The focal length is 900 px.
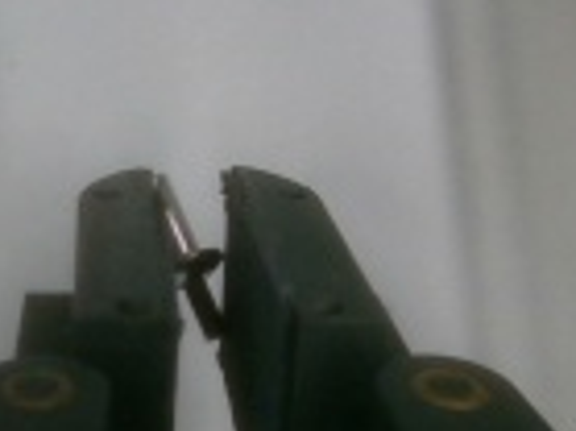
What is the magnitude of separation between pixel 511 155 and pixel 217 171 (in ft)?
0.145

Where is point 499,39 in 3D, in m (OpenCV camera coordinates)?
(0.032, -0.027, 0.147)

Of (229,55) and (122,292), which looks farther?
(229,55)

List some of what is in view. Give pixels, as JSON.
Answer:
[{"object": "small dark screw", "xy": [192, 259]}]

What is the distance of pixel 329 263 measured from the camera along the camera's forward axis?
0.089 meters

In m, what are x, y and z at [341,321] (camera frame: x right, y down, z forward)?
(0.004, 0.009, 0.079)

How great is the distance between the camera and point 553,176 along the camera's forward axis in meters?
0.145

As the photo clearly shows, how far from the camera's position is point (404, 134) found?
14.2 centimetres

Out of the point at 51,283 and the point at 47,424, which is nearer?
the point at 47,424

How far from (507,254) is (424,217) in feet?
0.043

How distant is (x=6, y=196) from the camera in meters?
0.130

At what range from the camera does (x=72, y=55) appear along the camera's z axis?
13.5cm

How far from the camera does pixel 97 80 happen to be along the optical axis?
0.443 ft

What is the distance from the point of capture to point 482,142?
0.472ft

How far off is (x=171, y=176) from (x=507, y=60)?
55 mm

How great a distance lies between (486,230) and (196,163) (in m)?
0.044

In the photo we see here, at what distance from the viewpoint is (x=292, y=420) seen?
0.081 metres
